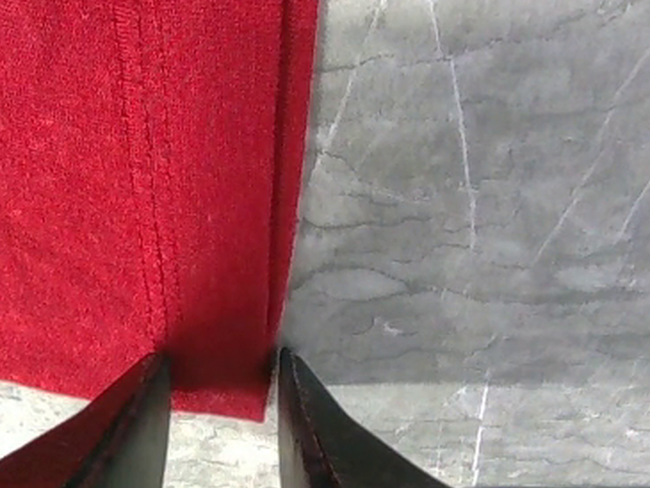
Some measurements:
shallower of the spot at (287, 8) and the spot at (25, 433) = the spot at (287, 8)
relative depth the spot at (387, 376) wrt the spot at (528, 143) = 37 millimeters
depth at the spot at (159, 230) = 126 millimeters
the spot at (613, 134) depth (from camera) = 109 millimeters
lens-to-spot at (130, 4) distance = 99 millimeters
